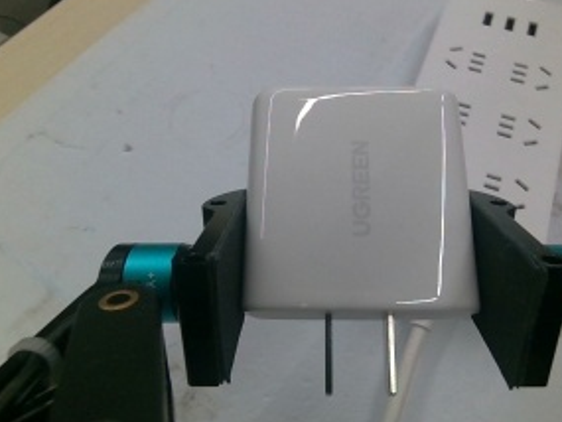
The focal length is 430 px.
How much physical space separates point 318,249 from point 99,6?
356mm

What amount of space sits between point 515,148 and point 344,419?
0.538ft

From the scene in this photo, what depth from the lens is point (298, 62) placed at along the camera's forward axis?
30.4 centimetres

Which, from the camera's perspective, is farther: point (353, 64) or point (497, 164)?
point (353, 64)

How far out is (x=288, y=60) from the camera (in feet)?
1.004

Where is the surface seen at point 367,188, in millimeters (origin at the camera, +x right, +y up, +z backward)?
(19, 5, -94)

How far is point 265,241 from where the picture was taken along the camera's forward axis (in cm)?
9.5

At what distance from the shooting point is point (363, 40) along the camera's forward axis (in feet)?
1.010

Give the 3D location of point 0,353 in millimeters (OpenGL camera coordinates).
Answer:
(-143, -74, -230)

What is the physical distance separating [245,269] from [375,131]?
0.043 meters

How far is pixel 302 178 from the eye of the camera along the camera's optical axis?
0.320 ft

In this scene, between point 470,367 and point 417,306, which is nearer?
point 417,306

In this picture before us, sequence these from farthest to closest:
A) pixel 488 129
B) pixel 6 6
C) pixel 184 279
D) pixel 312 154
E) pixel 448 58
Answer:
pixel 6 6 → pixel 448 58 → pixel 488 129 → pixel 312 154 → pixel 184 279

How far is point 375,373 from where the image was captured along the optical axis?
204mm

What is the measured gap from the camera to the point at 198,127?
286 millimetres

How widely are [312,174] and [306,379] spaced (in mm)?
141

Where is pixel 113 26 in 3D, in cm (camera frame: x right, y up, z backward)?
(-13.0, 14.4, -34.7)

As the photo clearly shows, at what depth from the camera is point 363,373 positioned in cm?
20.4

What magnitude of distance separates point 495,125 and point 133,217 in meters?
0.214

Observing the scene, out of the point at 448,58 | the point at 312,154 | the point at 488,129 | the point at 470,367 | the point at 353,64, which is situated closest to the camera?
the point at 312,154

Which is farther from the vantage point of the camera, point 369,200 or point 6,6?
point 6,6

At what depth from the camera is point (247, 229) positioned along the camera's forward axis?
0.322 feet
